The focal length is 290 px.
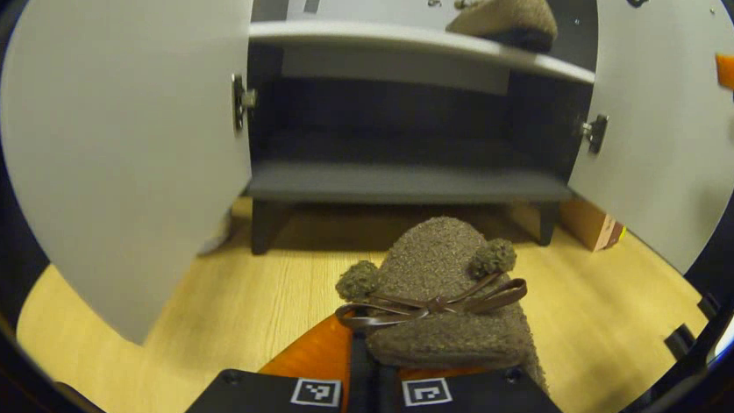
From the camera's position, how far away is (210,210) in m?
0.239

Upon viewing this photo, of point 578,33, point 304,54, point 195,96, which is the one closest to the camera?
point 195,96

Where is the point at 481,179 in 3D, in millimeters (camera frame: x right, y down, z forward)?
(174, -44, 397)

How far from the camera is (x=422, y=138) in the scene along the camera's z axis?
1.866 ft

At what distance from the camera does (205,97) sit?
0.194m

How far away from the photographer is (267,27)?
0.243 metres

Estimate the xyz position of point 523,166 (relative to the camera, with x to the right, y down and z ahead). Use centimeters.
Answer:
(28.9, -7.8, 45.4)

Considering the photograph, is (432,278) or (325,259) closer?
(432,278)

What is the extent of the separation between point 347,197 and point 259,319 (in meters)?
0.209

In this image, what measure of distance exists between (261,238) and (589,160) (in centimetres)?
52.5

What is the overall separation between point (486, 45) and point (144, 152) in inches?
14.31

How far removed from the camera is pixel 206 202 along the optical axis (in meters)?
0.230

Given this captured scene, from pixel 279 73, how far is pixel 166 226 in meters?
0.444

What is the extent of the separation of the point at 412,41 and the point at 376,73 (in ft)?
0.910

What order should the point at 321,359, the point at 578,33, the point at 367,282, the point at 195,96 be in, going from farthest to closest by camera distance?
1. the point at 578,33
2. the point at 195,96
3. the point at 367,282
4. the point at 321,359

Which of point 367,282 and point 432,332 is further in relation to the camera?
point 367,282

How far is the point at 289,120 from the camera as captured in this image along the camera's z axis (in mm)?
572

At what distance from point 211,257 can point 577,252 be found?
25.15 inches

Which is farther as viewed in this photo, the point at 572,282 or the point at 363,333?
the point at 572,282

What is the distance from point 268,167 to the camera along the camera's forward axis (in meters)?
0.390

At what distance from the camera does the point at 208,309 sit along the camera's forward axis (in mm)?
300

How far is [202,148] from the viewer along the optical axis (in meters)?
0.208

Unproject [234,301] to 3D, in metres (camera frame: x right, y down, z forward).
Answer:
(-0.172, 0.146, 0.322)
